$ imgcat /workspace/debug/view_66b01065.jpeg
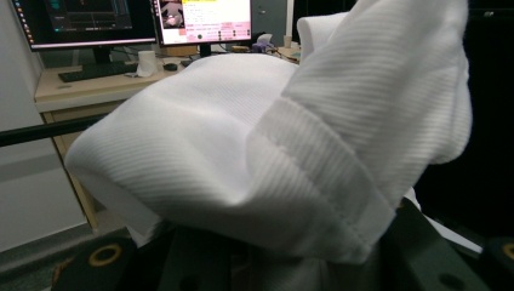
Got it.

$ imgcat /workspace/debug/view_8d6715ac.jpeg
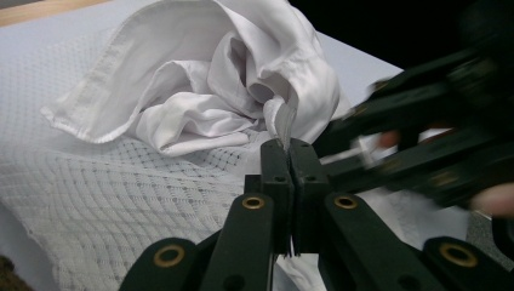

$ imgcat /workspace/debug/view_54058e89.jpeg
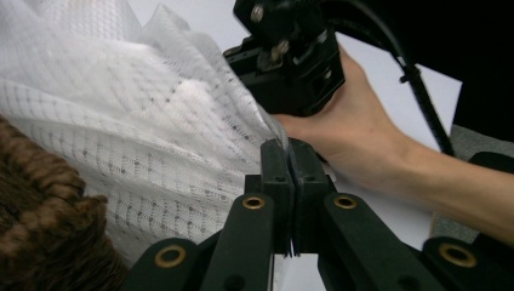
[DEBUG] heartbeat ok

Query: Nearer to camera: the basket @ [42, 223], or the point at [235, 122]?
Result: the basket @ [42, 223]
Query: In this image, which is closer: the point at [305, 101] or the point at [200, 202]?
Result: the point at [200, 202]
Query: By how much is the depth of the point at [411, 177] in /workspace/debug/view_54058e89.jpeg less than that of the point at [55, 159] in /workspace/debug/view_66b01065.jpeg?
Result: 0.97 m
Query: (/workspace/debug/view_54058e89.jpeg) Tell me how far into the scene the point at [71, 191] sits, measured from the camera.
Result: roughly 0.07 m
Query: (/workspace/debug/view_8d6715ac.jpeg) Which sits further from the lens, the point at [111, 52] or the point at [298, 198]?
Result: the point at [111, 52]
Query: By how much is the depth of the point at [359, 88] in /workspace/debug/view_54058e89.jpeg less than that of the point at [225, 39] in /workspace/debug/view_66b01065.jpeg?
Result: 1.54 m
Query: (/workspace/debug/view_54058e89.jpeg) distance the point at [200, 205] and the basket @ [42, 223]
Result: roughly 0.07 m
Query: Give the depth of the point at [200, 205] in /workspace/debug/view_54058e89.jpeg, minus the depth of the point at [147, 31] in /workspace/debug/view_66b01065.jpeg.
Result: -1.38 m
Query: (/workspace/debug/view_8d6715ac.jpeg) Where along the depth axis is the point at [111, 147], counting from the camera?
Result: roughly 0.20 m
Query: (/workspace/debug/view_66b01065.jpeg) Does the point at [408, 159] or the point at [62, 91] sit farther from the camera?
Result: the point at [62, 91]
